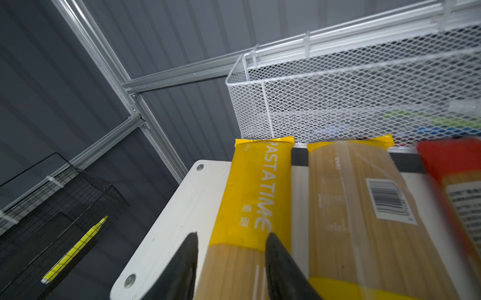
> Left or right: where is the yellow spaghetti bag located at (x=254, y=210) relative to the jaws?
Right.
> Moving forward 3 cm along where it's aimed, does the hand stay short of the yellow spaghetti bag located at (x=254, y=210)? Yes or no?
Yes.
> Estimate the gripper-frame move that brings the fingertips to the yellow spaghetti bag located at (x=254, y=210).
Right by 2.4 cm, down by 4.0 cm and forward by 6.0 cm.
